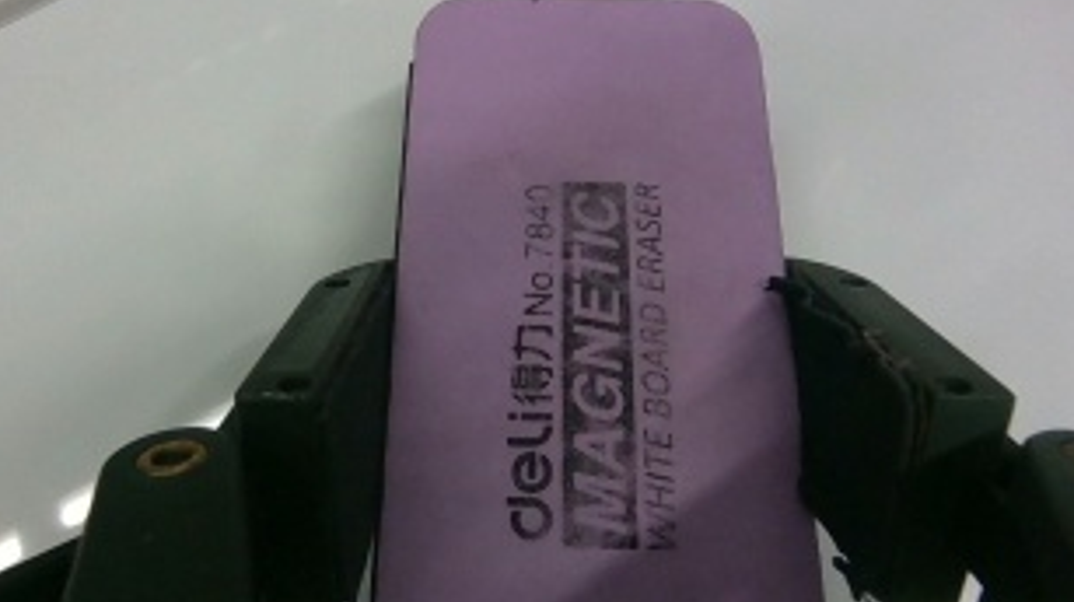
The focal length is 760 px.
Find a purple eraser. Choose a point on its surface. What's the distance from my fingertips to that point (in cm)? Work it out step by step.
Where the fingertips would meet: pixel (579, 345), depth ≈ 11.4 cm
Purple eraser: pixel (599, 582), depth ≈ 7.7 cm
Ahead = object depth − fingertip depth = 7.7 − 11.4 = -3.7 cm
Right of the fingertips ≈ -0.1 cm
Down from the fingertips ≈ 2.2 cm
Total distance = √(ahead² + right² + down²) = √((-3.7)² + (-0.1)² + 2.2²) = 4.3 cm
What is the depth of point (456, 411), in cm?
8.3
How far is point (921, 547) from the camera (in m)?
0.07
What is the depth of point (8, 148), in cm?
13.9
